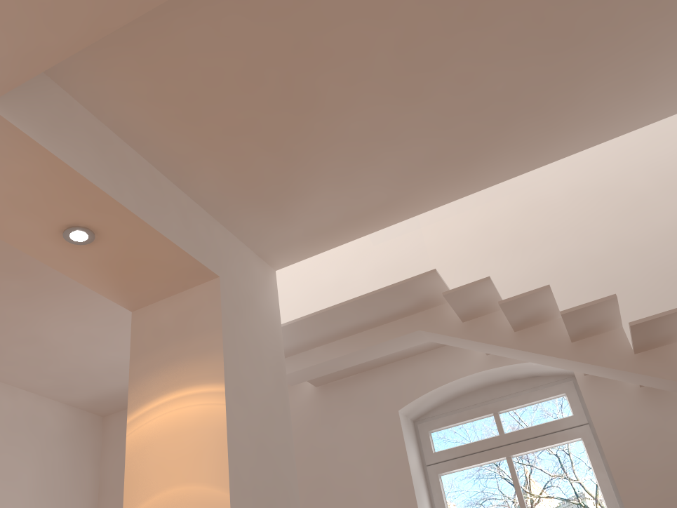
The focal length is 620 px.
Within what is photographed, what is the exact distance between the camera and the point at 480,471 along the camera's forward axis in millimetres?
6315

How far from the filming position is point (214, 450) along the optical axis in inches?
119

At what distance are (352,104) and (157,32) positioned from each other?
3.25ft

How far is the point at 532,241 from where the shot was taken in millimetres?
4918

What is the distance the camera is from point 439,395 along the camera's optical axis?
483 cm

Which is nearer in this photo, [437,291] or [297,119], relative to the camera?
[297,119]

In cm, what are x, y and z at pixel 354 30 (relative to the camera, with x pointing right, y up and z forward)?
(7, 99, 278)

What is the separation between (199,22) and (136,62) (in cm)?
36

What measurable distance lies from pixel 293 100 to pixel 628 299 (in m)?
2.84

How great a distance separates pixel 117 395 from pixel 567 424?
3839mm

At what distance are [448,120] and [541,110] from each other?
514mm

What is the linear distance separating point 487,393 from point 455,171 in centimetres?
203

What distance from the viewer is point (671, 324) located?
3291 mm

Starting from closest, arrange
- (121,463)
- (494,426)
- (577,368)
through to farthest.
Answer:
(577,368) → (121,463) → (494,426)

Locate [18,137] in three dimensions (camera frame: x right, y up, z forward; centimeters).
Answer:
(-128, 47, 249)

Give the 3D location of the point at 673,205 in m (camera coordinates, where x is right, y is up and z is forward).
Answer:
(2.45, 0.35, 4.57)

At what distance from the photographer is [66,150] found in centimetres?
268

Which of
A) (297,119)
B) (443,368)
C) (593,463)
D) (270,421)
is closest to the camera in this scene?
(297,119)

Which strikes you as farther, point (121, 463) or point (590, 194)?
point (121, 463)

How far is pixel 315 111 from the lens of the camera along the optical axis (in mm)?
3142

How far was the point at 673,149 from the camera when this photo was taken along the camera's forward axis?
15.6ft

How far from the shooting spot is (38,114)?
2593mm

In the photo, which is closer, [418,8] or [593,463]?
[418,8]
